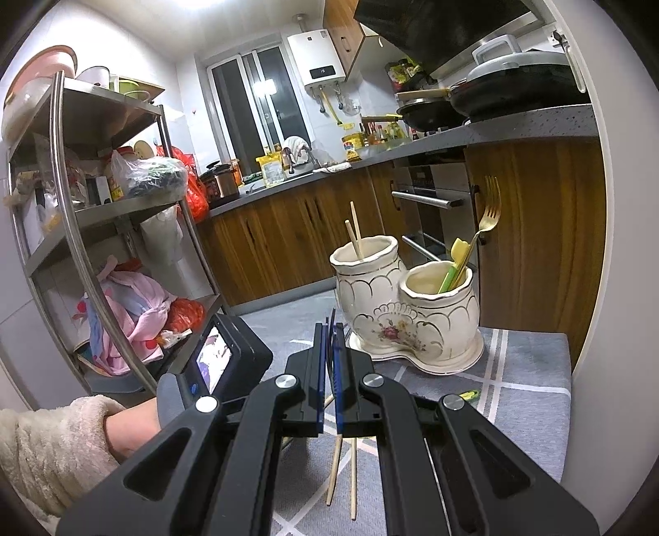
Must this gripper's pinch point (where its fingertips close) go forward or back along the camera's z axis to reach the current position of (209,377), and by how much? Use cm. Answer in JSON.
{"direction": "forward", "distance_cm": 5.0}

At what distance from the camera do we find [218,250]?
161.8 centimetres

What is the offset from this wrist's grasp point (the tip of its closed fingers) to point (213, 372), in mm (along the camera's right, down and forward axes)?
(-92, 47, 50)

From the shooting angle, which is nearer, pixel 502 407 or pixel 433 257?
pixel 502 407

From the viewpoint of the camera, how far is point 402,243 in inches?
52.80

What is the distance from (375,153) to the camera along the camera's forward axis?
1.58m

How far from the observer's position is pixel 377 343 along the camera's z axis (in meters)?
0.30

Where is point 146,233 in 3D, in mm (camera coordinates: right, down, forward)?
(-754, -156, 862)

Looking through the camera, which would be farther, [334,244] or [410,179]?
[334,244]

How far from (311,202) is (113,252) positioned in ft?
3.83

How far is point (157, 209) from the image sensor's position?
761 millimetres

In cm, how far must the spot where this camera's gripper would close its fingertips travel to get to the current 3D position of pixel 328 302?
151.1

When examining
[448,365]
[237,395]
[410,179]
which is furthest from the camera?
[410,179]

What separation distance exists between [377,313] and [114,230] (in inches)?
42.20

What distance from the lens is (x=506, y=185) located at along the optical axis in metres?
0.39

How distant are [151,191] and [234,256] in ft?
3.49

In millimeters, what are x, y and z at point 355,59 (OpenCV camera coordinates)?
(203, -1466, 1305)

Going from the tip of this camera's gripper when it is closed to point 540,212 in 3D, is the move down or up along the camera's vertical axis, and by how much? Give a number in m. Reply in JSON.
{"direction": "up", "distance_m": 0.138}

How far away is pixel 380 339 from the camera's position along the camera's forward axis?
29.7 cm

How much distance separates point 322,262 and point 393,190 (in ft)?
2.44

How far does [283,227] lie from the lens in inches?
63.14

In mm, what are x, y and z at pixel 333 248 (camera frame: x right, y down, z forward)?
(46, -145, 1679)

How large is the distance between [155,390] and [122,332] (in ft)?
0.49

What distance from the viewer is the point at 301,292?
176.6 cm

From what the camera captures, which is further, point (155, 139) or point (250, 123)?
point (250, 123)

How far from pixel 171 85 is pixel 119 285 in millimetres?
1917

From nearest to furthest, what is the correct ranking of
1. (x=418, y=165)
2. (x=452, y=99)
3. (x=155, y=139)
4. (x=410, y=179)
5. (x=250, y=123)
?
(x=452, y=99) → (x=418, y=165) → (x=410, y=179) → (x=155, y=139) → (x=250, y=123)
